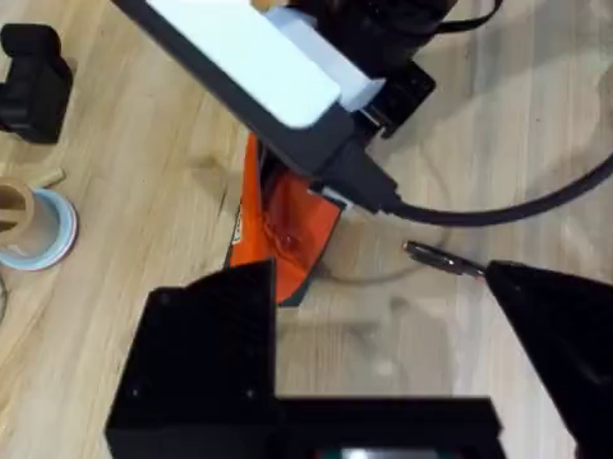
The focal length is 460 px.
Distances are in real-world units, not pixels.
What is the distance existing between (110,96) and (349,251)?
11.78 inches

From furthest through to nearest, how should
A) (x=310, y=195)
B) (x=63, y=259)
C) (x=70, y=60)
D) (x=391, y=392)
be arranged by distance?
(x=70, y=60) > (x=63, y=259) > (x=391, y=392) > (x=310, y=195)

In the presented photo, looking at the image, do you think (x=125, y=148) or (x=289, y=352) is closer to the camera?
(x=289, y=352)

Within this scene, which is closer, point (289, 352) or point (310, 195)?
point (310, 195)

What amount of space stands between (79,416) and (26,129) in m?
0.270

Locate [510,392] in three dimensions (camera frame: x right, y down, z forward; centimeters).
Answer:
(17.1, 13.7, 40.2)

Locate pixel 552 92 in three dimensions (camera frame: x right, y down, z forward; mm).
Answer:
(248, -139, 489)

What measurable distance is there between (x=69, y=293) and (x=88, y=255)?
1.54 inches

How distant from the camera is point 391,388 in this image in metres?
0.401

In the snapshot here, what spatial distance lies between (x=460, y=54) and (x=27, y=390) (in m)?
0.532

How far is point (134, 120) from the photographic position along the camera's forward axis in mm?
474

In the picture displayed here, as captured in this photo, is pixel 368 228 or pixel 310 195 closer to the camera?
pixel 310 195

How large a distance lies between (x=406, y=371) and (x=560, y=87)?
0.329 m

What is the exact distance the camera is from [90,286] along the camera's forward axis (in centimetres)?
42.2

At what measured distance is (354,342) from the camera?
16.19 inches

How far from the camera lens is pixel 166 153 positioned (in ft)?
1.519

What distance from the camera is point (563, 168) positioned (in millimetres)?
464

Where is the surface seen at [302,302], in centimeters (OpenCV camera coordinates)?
(-0.4, 6.6, 42.1)

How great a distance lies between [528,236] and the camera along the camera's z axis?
1.454 feet

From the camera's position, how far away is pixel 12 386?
1.293ft

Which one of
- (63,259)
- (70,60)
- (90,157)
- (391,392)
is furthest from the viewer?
(70,60)

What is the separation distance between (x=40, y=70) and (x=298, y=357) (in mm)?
363

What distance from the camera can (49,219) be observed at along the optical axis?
1.327 ft
